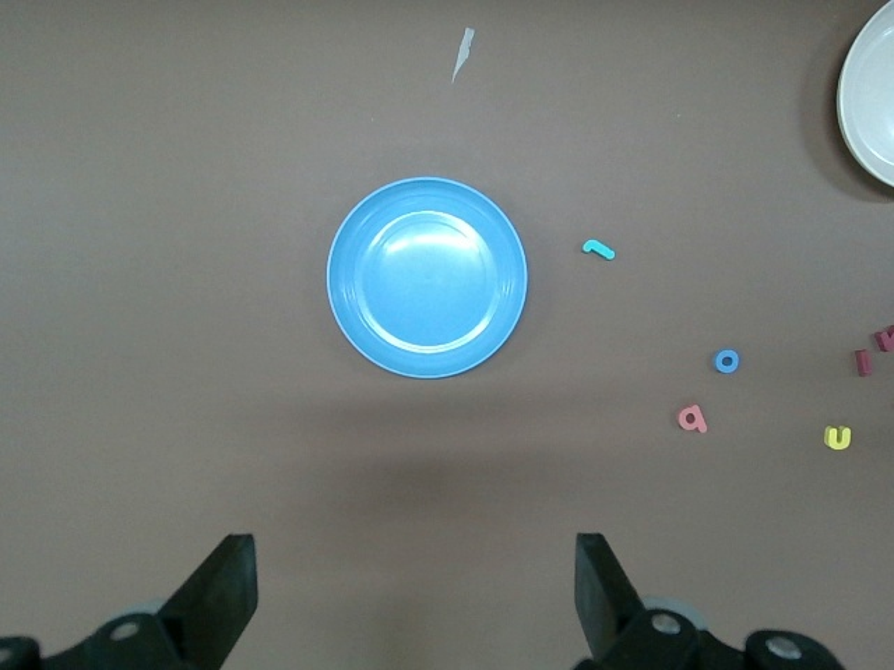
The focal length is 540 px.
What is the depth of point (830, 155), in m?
0.544
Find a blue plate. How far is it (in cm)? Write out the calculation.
Pixel: (428, 277)
Endpoints: (355, 206), (498, 349)
Span in pixels = √((498 − 355)² + (349 − 206)²) = 202 px
Real span ≈ 19.8 cm
Depth = focal length × real span / span in pixels = 540 × 19.8 / 202 = 52.9 cm
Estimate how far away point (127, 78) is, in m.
0.530
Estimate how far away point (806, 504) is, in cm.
58.7
